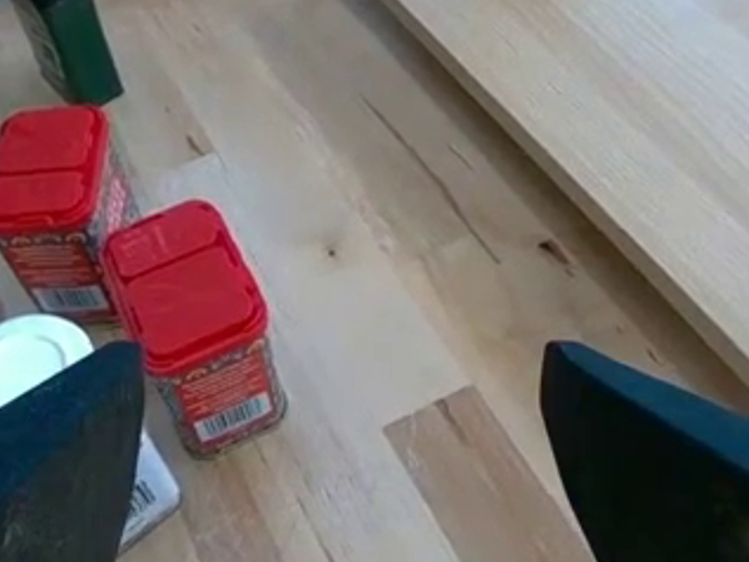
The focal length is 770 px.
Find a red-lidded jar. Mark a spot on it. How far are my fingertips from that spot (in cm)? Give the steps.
Where the fingertips would meet: pixel (349, 374), depth ≈ 10.9 cm
Red-lidded jar: pixel (190, 298), depth ≈ 26.3 cm
Ahead = object depth − fingertip depth = 26.3 − 10.9 = 15.4 cm
Right of the fingertips ≈ -4.0 cm
Down from the fingertips ≈ 0.0 cm
Straight-line distance = √(ahead² + right² + down²) = √(15.4² + (-4.0)² + 0.0²) = 15.9 cm
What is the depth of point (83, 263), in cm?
31.5
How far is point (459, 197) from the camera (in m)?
0.382
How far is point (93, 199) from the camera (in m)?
0.301
